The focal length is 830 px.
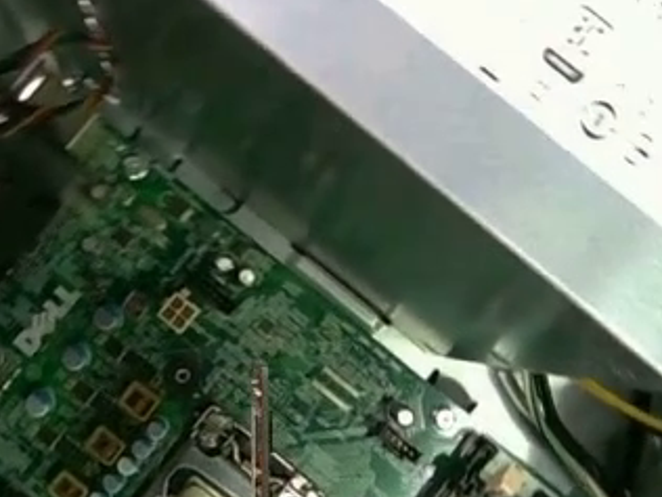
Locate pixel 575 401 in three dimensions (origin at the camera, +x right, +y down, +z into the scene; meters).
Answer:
(0.084, 0.054, 0.302)

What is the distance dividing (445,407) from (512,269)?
0.14m

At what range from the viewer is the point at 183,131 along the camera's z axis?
0.819ft

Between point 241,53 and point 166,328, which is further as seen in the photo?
point 166,328

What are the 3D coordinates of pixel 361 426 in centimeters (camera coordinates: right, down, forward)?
(1.0, 5.9, 27.8)

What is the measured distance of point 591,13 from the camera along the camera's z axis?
5.79 inches

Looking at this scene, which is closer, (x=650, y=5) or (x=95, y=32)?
(x=650, y=5)

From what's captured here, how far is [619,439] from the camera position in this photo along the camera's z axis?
11.95 inches

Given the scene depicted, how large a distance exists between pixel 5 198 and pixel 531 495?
0.18m

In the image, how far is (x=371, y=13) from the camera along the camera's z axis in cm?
14.1

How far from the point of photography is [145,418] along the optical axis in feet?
0.85

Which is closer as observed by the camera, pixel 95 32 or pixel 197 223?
pixel 95 32

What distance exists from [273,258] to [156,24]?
0.402 feet

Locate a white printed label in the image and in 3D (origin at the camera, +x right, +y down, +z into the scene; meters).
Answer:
[596, 13], at (0.043, -0.039, 0.147)

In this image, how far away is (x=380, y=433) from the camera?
0.909ft

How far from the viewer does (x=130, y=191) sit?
27.2cm

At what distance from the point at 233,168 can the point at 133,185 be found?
46 millimetres

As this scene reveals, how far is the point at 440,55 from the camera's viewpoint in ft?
0.47
